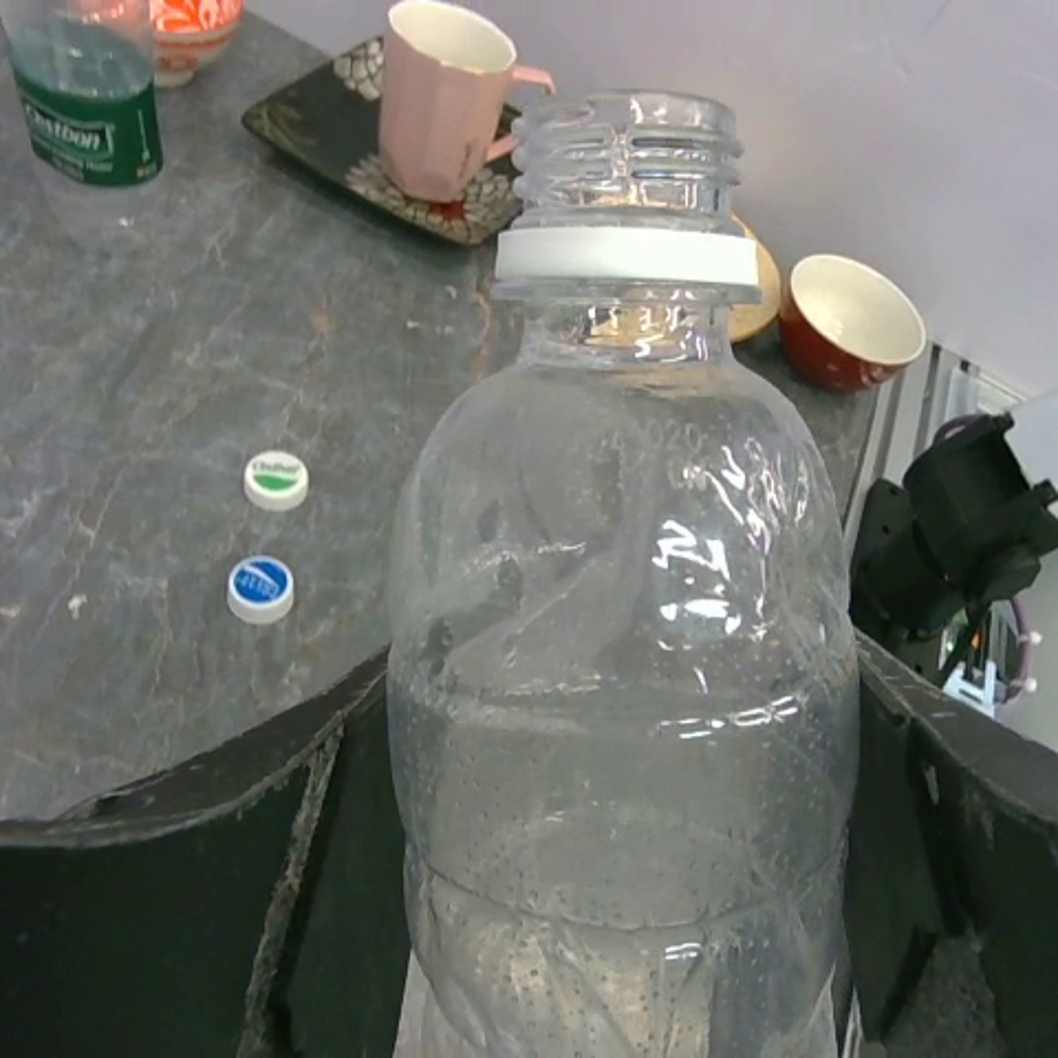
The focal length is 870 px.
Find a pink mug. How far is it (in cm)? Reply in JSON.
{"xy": [450, 76], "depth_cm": 54.2}
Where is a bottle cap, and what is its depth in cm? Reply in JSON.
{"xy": [261, 583], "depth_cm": 42.0}
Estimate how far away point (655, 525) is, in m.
0.09
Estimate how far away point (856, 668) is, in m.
0.12
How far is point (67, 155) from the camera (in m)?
0.46
